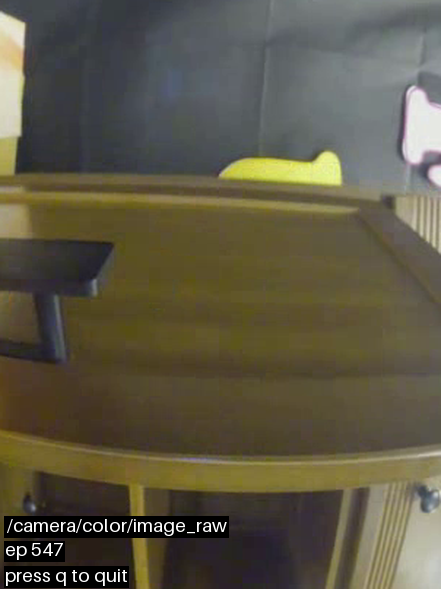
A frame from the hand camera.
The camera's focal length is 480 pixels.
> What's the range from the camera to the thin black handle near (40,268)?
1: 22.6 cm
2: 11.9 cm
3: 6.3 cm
2
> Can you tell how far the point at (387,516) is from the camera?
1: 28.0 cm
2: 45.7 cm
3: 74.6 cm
2
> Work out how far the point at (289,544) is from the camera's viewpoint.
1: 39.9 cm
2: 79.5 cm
2
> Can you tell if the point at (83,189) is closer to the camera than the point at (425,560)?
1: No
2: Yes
2
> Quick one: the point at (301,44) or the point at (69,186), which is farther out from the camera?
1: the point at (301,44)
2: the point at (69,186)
1
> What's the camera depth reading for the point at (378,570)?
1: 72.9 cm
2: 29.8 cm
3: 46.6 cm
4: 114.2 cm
3
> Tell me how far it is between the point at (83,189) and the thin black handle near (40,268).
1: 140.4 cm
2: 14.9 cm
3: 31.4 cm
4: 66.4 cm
3
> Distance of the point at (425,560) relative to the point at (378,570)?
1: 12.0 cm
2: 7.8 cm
2
